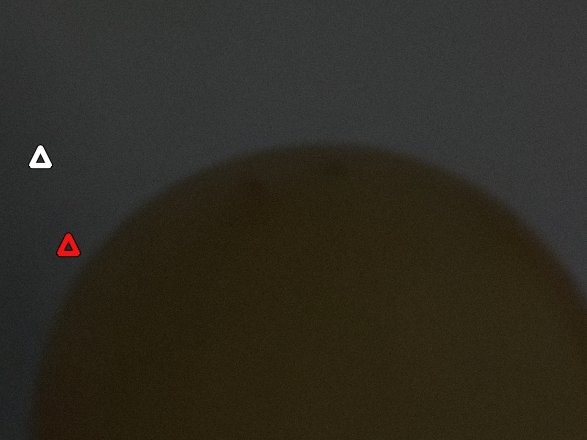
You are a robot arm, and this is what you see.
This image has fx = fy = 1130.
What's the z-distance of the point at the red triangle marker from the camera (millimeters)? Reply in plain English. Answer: The camera sees the point at the red triangle marker at a depth of 212 millimetres.
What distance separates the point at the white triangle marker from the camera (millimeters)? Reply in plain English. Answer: Looking through the camera, the point at the white triangle marker is about 211 millimetres away.
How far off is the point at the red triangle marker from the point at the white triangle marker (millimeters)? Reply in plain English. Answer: distance from the point at the white triangle marker to the point at the red triangle marker is roughly 17 millimetres
